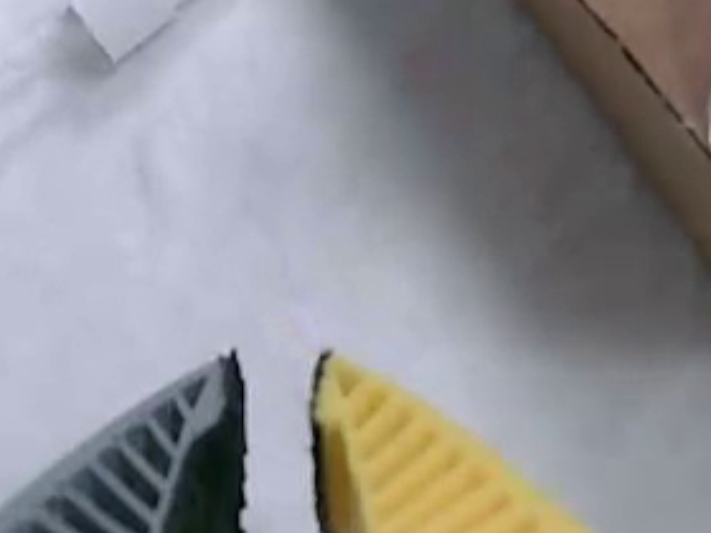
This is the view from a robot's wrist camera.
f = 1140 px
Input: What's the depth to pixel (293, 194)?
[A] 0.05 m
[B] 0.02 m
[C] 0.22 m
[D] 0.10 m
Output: [C]
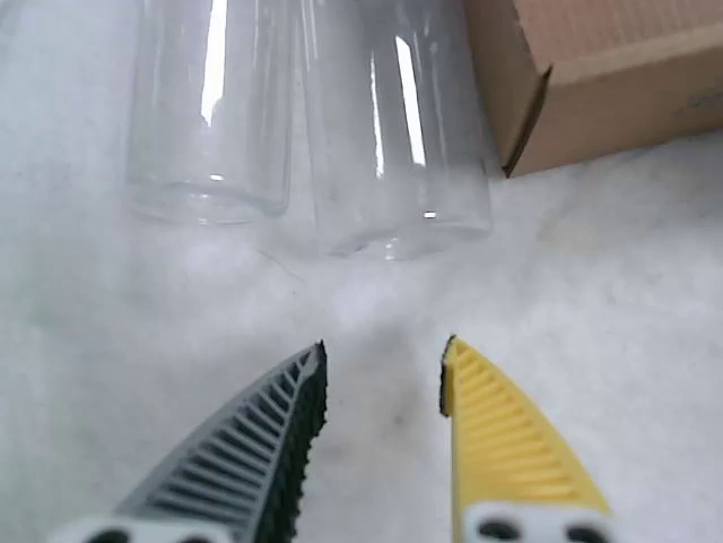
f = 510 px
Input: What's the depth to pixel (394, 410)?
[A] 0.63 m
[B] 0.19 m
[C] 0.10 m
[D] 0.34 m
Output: [B]
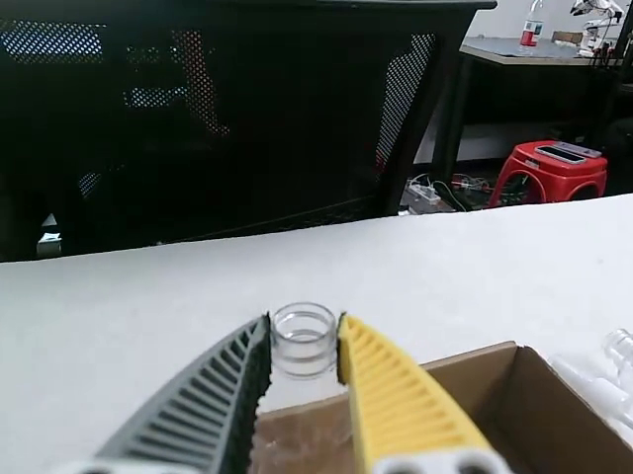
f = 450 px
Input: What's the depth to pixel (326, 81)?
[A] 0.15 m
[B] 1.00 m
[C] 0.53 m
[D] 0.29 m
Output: [C]
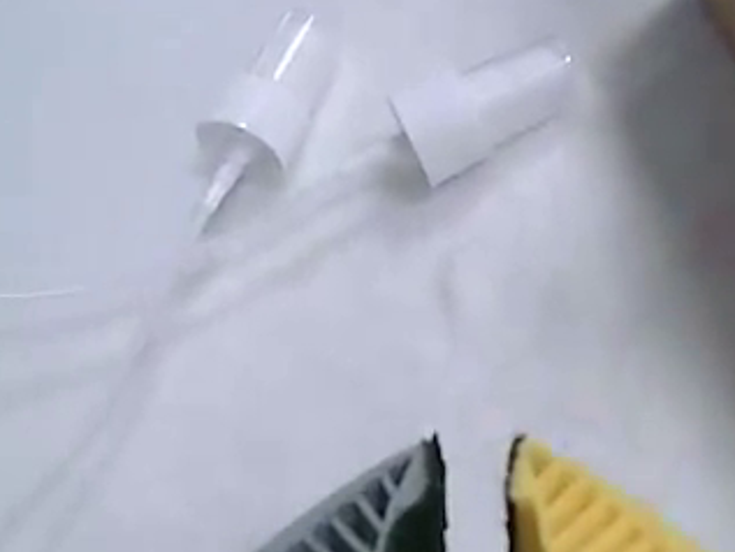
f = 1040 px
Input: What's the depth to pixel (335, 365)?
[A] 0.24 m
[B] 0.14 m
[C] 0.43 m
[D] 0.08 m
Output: [A]
